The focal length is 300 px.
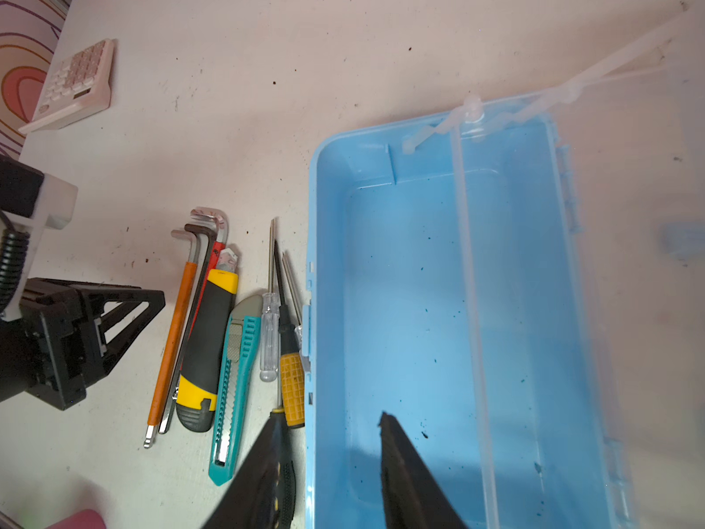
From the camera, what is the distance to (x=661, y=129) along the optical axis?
0.791 feet

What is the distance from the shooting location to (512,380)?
22.7cm

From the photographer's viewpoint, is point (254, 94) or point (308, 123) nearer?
point (308, 123)

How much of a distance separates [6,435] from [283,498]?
39.5 cm

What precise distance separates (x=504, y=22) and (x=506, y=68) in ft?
0.153

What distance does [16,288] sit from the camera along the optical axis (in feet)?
0.508

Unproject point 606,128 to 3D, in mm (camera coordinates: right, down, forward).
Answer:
(196, -99, 250)

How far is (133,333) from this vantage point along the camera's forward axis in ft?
0.774

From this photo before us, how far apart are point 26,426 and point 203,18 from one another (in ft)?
1.774

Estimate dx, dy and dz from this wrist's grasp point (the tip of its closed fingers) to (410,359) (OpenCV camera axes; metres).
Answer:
(0.055, 0.022, 0.151)

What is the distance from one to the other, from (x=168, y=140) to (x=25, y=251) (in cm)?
25.0

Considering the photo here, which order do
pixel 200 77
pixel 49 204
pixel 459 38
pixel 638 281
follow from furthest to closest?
pixel 200 77
pixel 459 38
pixel 638 281
pixel 49 204

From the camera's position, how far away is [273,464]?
2.93 inches

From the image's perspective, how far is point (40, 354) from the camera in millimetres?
168

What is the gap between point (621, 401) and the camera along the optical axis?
214 millimetres

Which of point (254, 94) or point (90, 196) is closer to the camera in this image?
point (254, 94)

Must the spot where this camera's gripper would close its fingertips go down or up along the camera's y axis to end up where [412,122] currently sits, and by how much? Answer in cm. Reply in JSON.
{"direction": "up", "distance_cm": 14.2}

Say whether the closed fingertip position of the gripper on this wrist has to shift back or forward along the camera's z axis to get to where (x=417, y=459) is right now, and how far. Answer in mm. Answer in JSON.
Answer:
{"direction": "back", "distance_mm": 19}

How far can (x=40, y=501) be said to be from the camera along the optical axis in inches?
11.87

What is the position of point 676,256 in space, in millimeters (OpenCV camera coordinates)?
(219, -5, 224)

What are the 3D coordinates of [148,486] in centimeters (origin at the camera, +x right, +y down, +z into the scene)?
(-20.4, 20.7, 27.7)

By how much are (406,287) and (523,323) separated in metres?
0.087

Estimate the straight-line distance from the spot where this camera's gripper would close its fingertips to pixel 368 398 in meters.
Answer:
0.163

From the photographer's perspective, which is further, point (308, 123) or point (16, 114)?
point (16, 114)

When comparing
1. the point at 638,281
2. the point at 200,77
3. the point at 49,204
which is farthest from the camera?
the point at 200,77

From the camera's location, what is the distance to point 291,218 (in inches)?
11.73

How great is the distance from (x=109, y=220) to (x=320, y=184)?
319 mm
